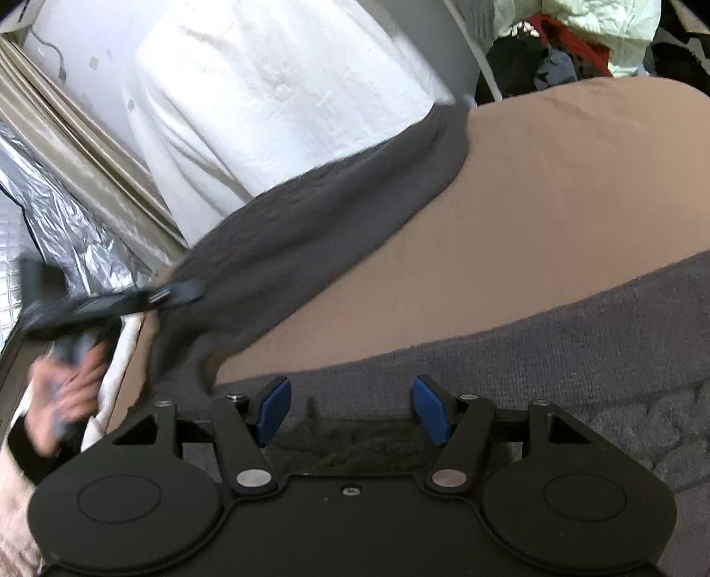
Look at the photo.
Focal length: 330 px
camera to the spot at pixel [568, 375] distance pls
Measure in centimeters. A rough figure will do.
14 cm
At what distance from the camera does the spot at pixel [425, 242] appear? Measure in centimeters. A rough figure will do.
28 cm
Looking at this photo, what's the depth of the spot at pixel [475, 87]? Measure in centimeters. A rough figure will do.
67 cm
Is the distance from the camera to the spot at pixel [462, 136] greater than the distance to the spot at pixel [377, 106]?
nope
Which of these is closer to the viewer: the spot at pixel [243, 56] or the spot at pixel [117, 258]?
the spot at pixel [243, 56]
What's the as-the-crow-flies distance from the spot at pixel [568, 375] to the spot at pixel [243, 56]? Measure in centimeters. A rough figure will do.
75 cm
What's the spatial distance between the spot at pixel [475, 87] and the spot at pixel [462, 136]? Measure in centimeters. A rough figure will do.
53 cm
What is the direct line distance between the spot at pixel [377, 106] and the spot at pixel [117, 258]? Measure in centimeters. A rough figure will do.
109 cm
